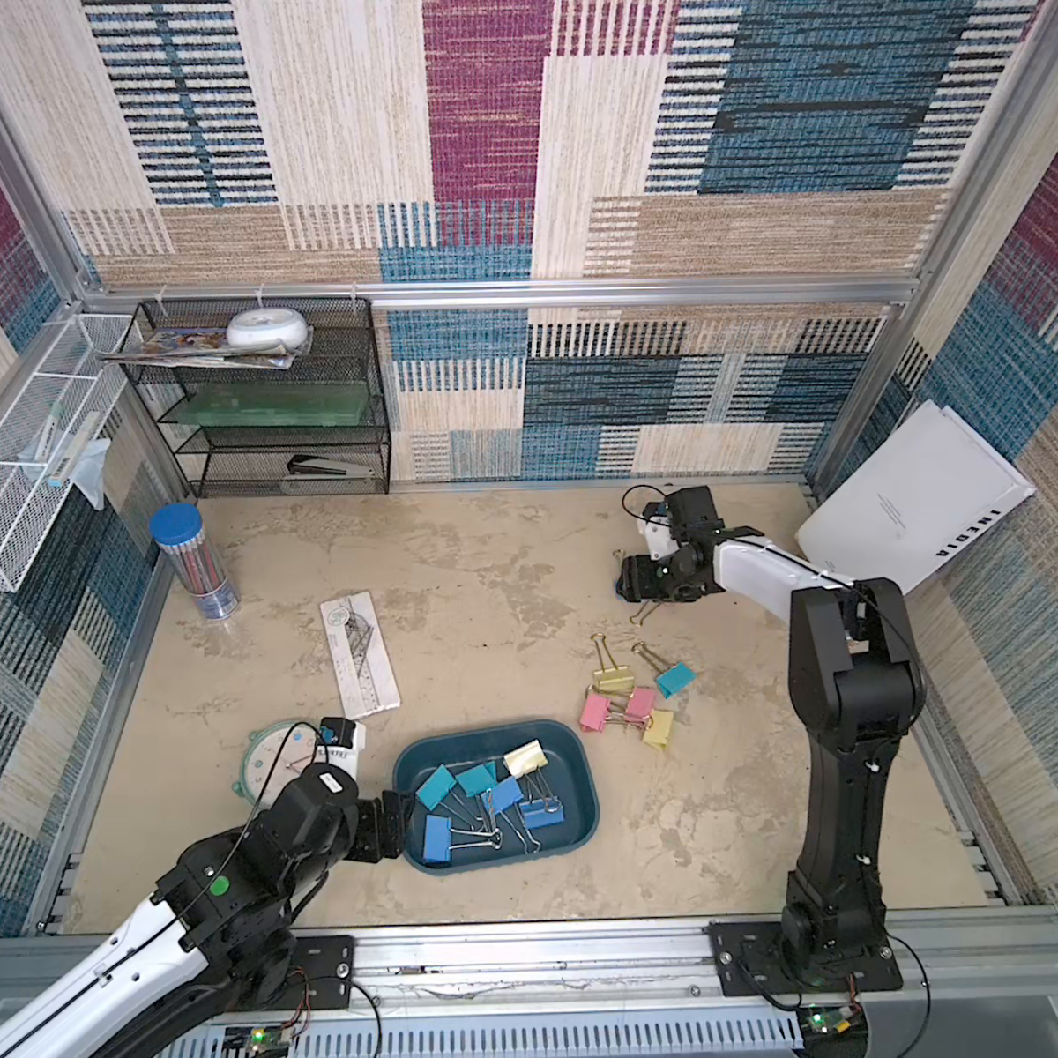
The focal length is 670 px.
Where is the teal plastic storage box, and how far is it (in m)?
(477, 795), 0.857 m
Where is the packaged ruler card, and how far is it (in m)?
(368, 685), 0.972 m
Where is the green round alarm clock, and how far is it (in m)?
(271, 753), 0.891 m
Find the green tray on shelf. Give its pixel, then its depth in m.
(326, 402), 1.079 m
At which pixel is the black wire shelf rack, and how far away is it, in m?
(257, 397), 1.059 m
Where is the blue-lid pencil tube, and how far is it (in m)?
(179, 529), 0.915 m
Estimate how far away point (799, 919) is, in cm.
67.0
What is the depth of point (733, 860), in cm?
82.4
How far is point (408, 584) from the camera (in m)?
1.096
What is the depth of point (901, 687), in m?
0.578
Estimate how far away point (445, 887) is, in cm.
81.1
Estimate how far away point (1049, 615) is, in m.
0.780
